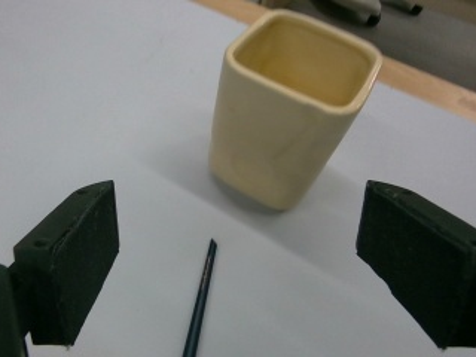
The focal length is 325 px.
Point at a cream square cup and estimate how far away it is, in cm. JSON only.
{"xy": [292, 111], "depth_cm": 17.1}
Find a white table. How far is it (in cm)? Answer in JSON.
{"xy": [6, 111], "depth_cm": 28.5}
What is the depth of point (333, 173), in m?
0.280
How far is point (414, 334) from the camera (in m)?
0.208
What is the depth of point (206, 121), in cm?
30.1
